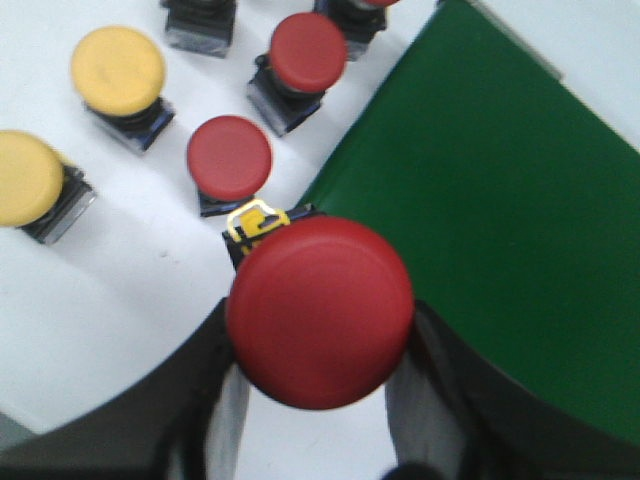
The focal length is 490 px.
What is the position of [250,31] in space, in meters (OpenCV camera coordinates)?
(-0.043, -0.114, 0.303)

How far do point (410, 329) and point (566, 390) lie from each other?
201 mm

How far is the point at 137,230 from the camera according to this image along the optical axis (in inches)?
10.90

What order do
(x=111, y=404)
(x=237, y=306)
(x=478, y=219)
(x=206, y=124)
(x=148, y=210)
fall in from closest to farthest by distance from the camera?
(x=111, y=404) → (x=237, y=306) → (x=206, y=124) → (x=478, y=219) → (x=148, y=210)

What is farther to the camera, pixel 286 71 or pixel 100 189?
pixel 100 189

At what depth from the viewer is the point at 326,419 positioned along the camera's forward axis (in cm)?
29.5

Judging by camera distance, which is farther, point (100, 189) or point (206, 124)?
point (100, 189)

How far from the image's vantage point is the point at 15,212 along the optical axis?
19.3cm

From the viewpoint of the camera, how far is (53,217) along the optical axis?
0.23m

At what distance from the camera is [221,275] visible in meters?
0.29

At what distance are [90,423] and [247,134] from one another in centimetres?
17.1

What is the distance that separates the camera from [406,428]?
10.6 centimetres

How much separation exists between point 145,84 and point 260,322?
6.11 inches

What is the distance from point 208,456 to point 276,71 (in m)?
0.19

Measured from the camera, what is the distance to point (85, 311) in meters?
0.27

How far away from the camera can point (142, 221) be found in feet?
0.91

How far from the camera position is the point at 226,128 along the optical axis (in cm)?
22.2

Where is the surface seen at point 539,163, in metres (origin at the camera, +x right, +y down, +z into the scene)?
(0.120, -0.030, 0.272)

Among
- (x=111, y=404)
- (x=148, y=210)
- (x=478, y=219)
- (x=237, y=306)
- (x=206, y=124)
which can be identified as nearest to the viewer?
(x=111, y=404)

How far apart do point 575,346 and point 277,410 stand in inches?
6.65

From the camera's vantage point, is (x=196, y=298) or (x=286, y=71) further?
(x=196, y=298)

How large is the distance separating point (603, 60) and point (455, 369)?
1.271 ft

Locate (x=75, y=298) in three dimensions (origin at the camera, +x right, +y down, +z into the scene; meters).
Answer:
(-0.131, 0.043, 0.264)
